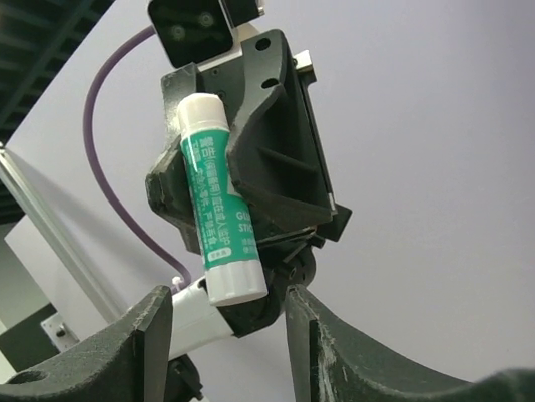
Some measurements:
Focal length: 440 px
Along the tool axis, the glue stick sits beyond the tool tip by 0.028 m.
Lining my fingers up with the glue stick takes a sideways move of 0.002 m to the left.
